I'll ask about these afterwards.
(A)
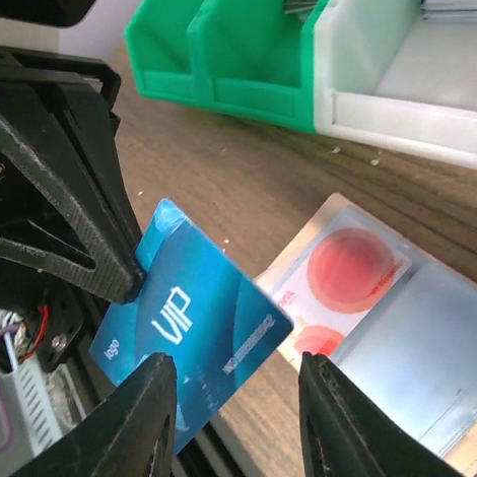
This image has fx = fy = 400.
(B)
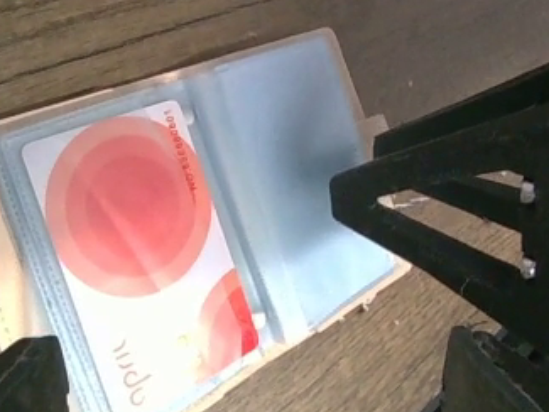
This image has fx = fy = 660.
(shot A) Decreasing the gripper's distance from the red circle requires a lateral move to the right.
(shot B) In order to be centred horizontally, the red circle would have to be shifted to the right.
